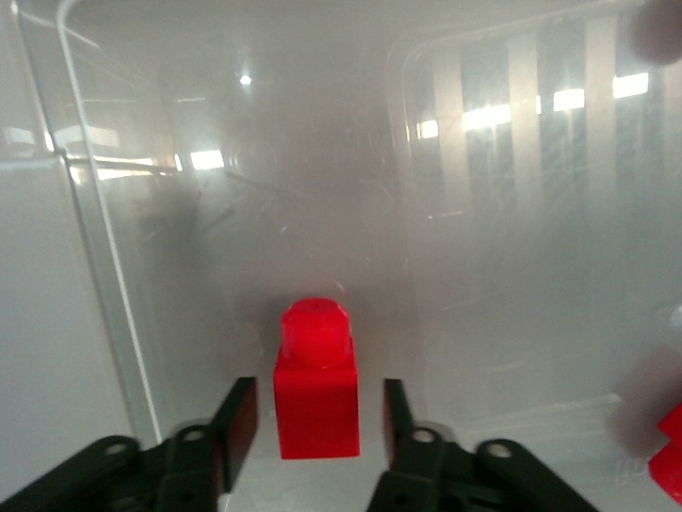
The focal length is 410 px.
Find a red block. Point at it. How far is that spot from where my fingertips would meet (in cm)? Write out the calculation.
Where the fingertips would meet: pixel (318, 416), depth ≈ 16.4 cm
Red block: pixel (317, 389), depth ≈ 14.9 cm
Ahead = object depth - fingertip depth = 14.9 - 16.4 = -1.5 cm
Right of the fingertips ≈ 0.0 cm
Down from the fingertips ≈ -1.5 cm
Total distance = √(ahead² + right² + down²) = √((-1.5)² + 0.0² + (-1.5)²) = 2.1 cm
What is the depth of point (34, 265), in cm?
17.3
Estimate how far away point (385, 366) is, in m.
0.188
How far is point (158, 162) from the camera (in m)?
0.164
